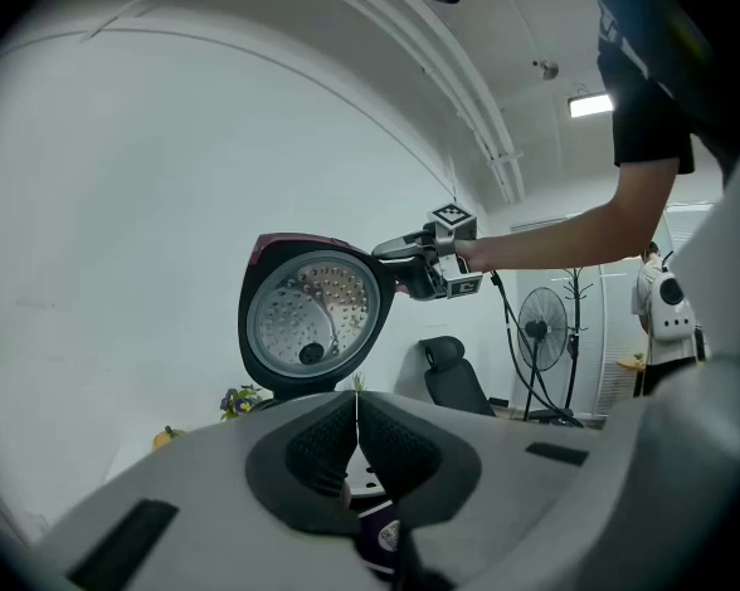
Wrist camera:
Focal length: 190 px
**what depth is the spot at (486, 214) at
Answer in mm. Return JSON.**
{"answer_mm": 2542}

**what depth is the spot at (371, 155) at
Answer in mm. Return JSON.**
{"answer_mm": 819}

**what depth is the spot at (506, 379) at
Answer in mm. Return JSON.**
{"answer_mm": 2274}

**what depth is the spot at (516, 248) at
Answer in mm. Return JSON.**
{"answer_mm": 288}

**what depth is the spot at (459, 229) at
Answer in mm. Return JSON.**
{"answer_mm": 302}

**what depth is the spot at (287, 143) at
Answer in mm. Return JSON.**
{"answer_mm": 518}

